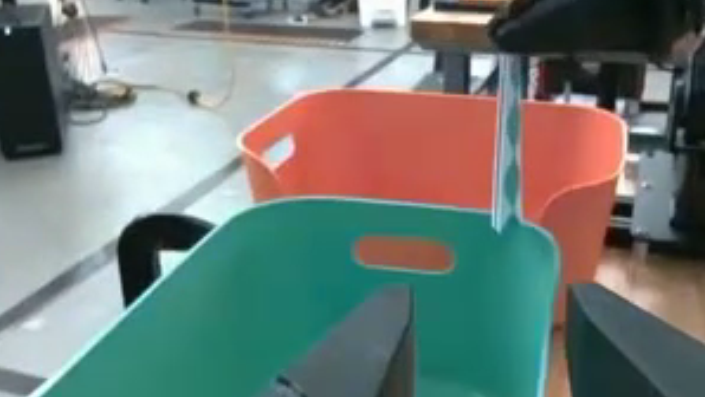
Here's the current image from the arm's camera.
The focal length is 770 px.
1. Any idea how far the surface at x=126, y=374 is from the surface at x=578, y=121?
about 40.3 centimetres
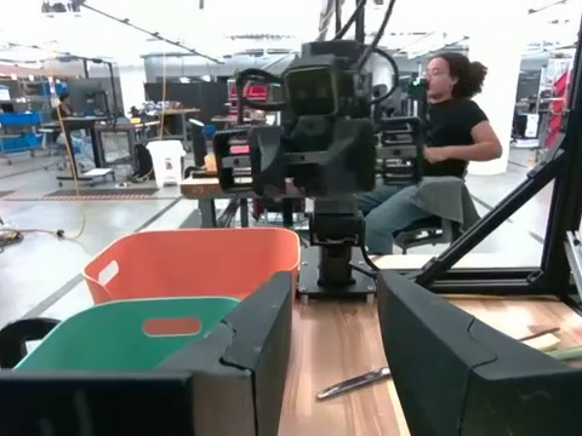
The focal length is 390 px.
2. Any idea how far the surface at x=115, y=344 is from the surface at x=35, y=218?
about 435.2 centimetres
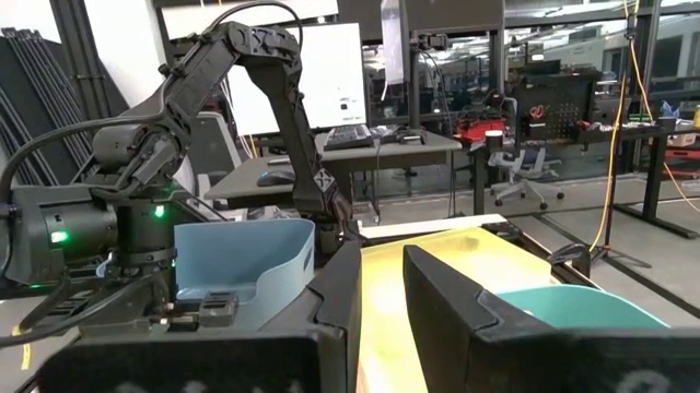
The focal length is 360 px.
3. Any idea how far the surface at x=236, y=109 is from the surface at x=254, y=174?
about 198.1 centimetres
